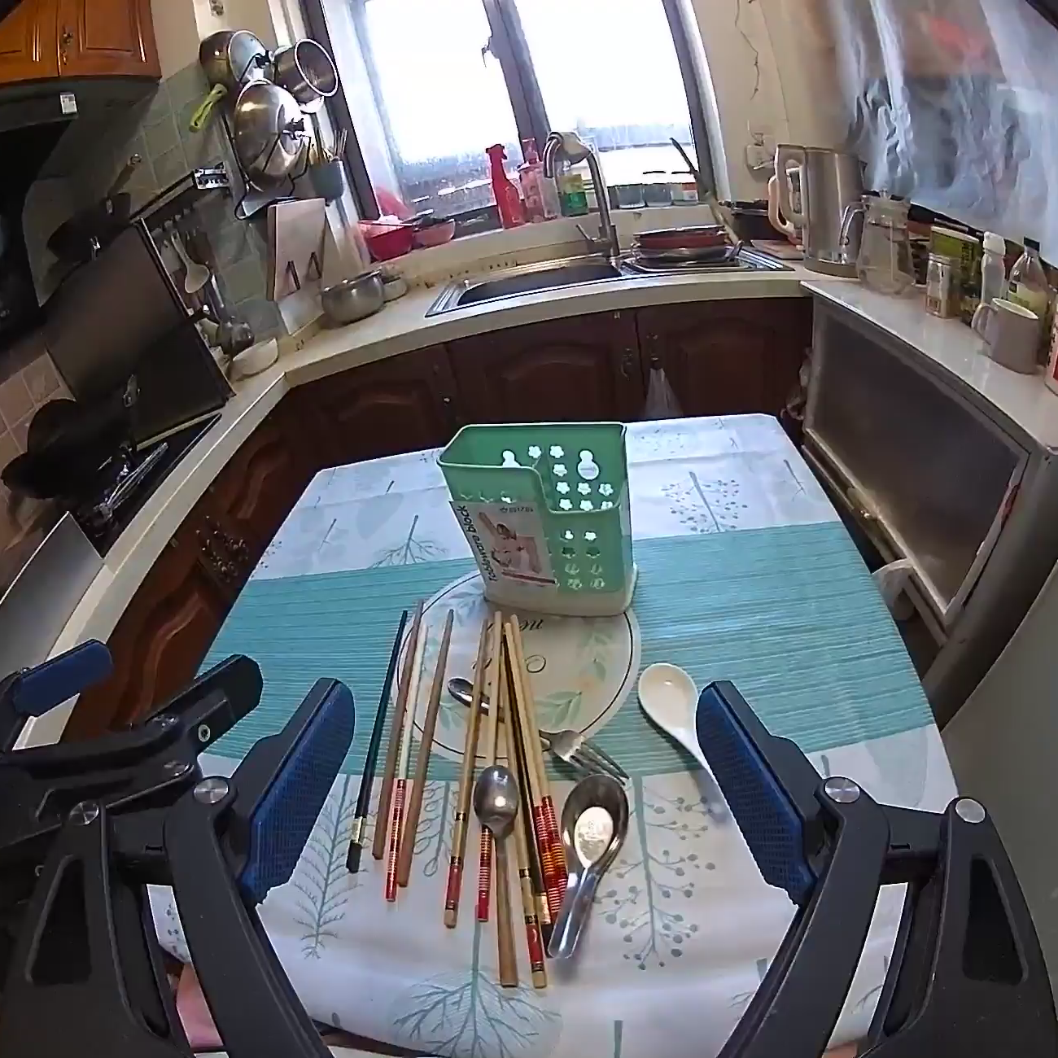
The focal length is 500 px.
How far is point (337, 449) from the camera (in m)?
1.08
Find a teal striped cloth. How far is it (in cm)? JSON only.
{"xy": [780, 611], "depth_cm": 37.9}
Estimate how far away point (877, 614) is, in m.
0.35
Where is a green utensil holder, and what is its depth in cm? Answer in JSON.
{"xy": [536, 494], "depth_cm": 34.7}
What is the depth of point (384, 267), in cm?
130.6
